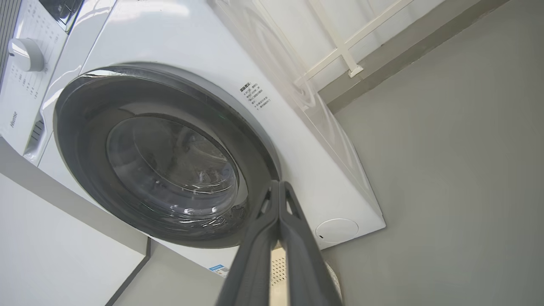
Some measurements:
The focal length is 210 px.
1. Of the surface at (260, 65) and the surface at (268, 137), which is a longer way from the camera?
A. the surface at (268, 137)
B. the surface at (260, 65)
A
2. Between the surface at (156, 87) and the surface at (200, 154), which is nearer the lens?
A. the surface at (156, 87)
B. the surface at (200, 154)
A
3. How far off is the surface at (266, 93) from whoever took this picture?
A. 13 centimeters
B. 33 centimeters
C. 21 centimeters
B
4. Estimate the true distance between the surface at (156, 87) and the surface at (200, 154).
A. 26 centimeters
B. 18 centimeters
C. 37 centimeters
B
